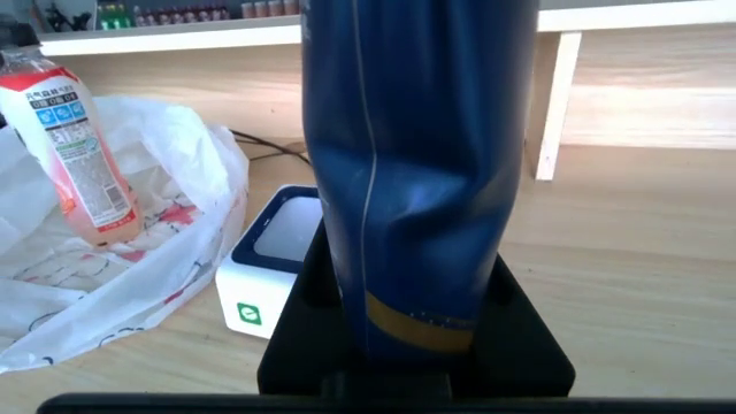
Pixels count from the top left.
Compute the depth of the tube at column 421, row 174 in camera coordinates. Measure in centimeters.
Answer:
5.1 cm from the camera.
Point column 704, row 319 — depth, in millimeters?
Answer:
Approximately 255 mm.
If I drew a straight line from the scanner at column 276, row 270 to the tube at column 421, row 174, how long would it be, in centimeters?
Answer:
Looks like 20.9 cm.
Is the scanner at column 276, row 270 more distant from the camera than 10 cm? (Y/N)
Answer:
Y.
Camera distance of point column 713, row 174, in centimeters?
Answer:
I'd say 39.6 cm.
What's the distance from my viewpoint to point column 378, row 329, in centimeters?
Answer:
That's 6.4 cm.
